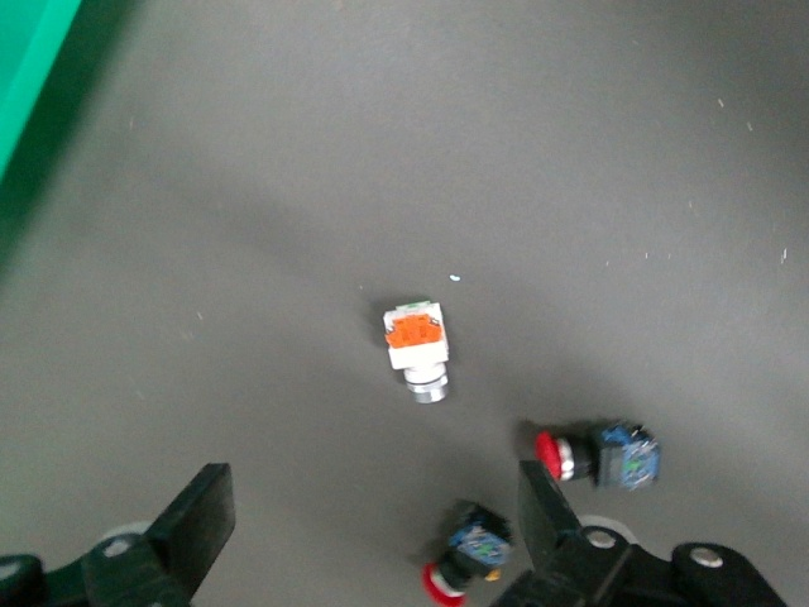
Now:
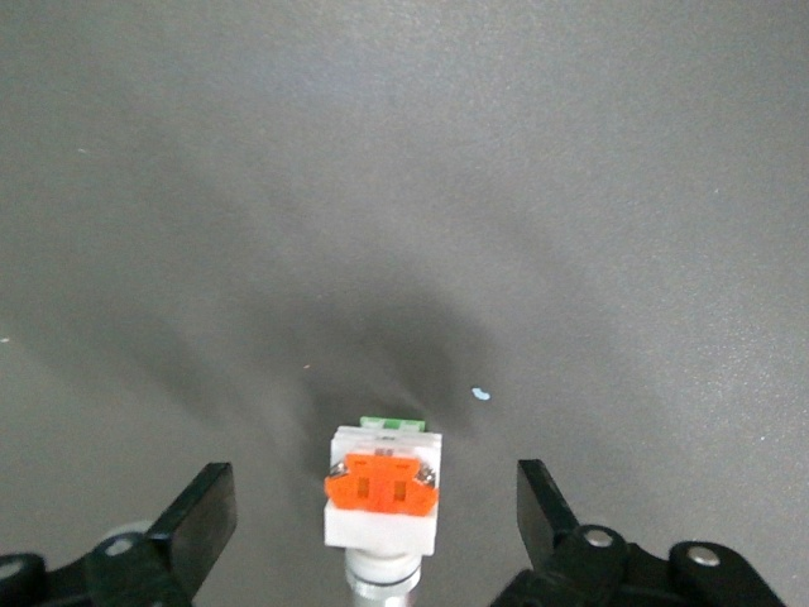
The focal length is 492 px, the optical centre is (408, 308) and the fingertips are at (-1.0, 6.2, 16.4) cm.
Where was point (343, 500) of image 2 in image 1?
[396, 344]
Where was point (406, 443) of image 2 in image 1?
[420, 310]
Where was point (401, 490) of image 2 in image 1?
[423, 330]
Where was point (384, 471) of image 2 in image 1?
[412, 323]
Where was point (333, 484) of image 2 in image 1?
[389, 337]
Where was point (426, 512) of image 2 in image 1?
[439, 338]
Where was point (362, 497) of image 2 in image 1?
[405, 339]
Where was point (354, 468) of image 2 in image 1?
[397, 326]
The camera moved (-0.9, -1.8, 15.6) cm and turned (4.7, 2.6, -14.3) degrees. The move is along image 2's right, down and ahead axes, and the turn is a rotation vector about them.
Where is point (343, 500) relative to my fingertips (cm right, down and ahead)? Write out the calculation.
Same point in image 1: (396, 344)
Lens distortion: small
With the camera's turn undone = (396, 344) rotated by (-4.7, -2.6, 14.3) degrees = (360, 378)
Parallax in y = 378 - 500 = -122 px
Pixels from centre = 378 - 308 = 70 px
Depth = (focal length · move down - pixels from centre · move ahead) / parallax = (492 · (-1.8) - 70 · 15.6) / (-122) = (-885.6 - 1092) / (-122) = -1977.6 / (-122) = 16.2 cm
Right of the camera = (x - centre x) · depth / focal length = (343 - 408) · 16.2 / 492 = -2.1 cm
Down from the camera = (y - centre y) · depth / focal length = (500 - 308) · 16.2 / 492 = 6.3 cm
Offset = (right, down, depth) - fingertips = (-2.1, 6.3, 16.2) - (-1.0, 6.2, 16.4) = (-1.1, 0.1, -0.2) cm
Between the fingers? yes
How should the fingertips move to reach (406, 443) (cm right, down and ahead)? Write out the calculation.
Same point in image 1: (420, 310)
Lens distortion: small
With the camera's turn undone = (420, 310) rotated by (-4.7, -2.6, 14.3) degrees = (392, 350)
Parallax in y = 350 - 443 = -93 px
Pixels from centre = 350 - 308 = 42 px
Depth = (focal length · move down - pixels from centre · move ahead) / parallax = (492 · (-1.8) - 42 · 15.6) / (-93) = (-885.6 - 655.2) / (-93) = -1540.8 / (-93) = 16.6 cm
Right of the camera = (x - centre x) · depth / focal length = (406 - 408) · 16.6 / 492 = -0.1 cm
Down from the camera = (y - centre y) · depth / focal length = (443 - 308) · 16.6 / 492 = 4.6 cm
Offset = (right, down, depth) - fingertips = (-0.1, 4.6, 16.6) - (-1.0, 6.2, 16.4) = (0.9, -1.6, 0.2) cm
Between the fingers? maybe
